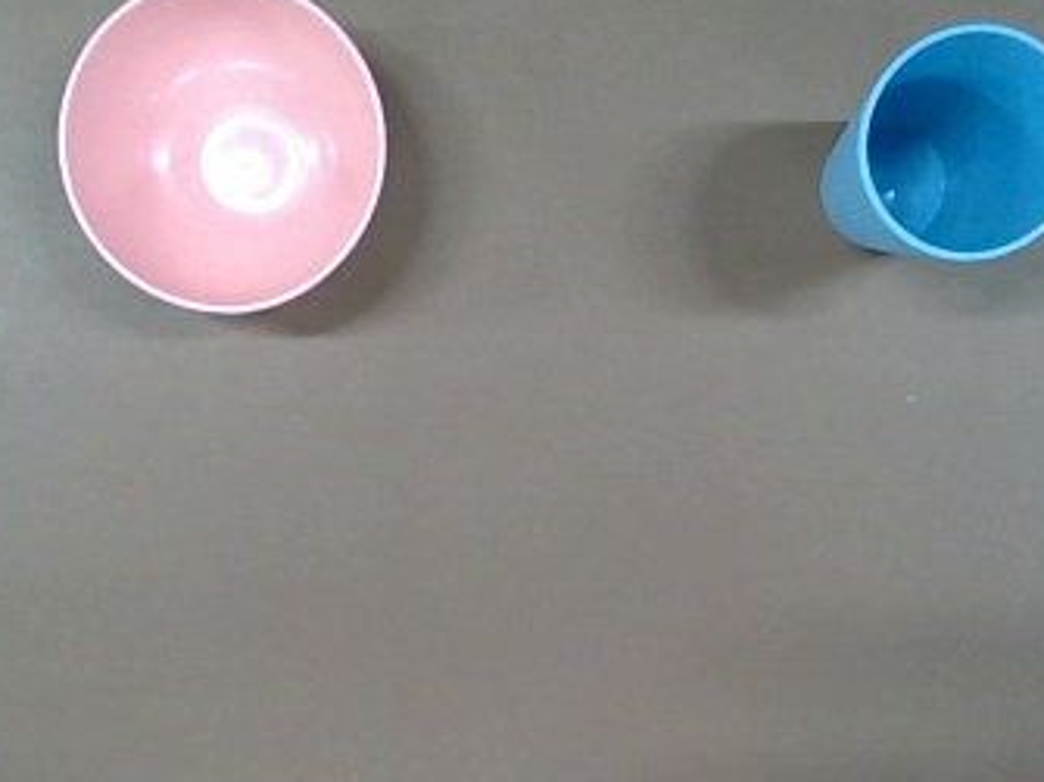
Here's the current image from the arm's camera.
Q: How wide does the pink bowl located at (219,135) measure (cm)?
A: About 13.4 centimetres.
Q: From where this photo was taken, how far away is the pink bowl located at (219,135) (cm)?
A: About 53.6 centimetres.
